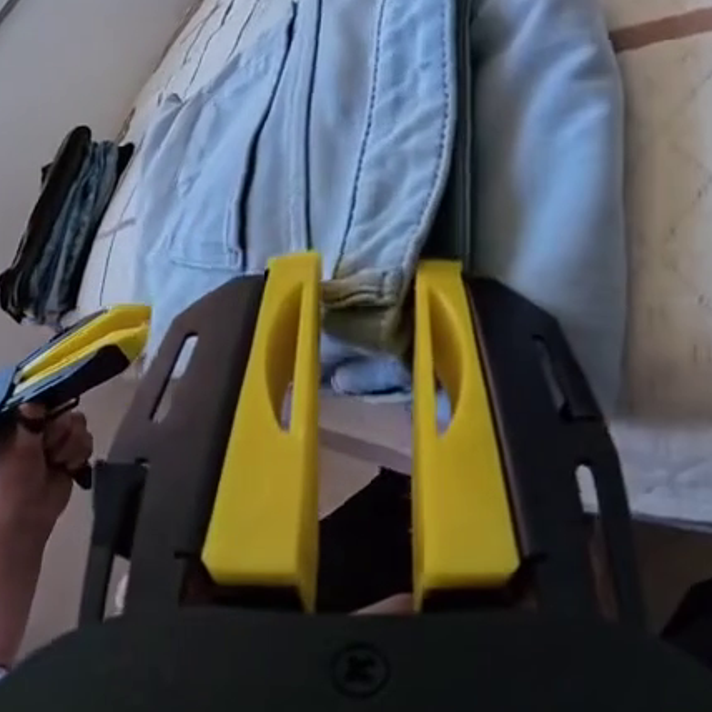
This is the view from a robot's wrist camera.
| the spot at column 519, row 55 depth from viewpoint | 0.11 m |
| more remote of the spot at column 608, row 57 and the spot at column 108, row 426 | The spot at column 108, row 426 |
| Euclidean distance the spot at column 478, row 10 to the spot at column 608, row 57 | 0.05 m |
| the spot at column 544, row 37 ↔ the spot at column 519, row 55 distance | 0.01 m |
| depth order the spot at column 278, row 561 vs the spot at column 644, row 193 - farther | The spot at column 644, row 193 |
